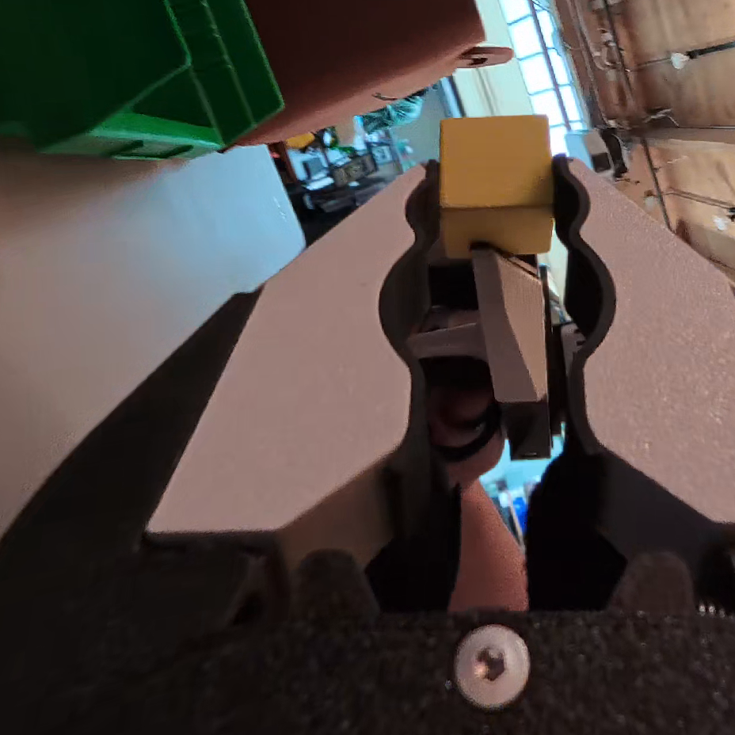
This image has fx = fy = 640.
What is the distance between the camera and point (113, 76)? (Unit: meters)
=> 0.281m
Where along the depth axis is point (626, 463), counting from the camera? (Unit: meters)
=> 0.069m
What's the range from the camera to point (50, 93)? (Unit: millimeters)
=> 289mm
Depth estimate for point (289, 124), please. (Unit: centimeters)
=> 57.7cm
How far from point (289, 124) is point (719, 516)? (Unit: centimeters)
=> 57.6cm
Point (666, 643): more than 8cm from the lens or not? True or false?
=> false
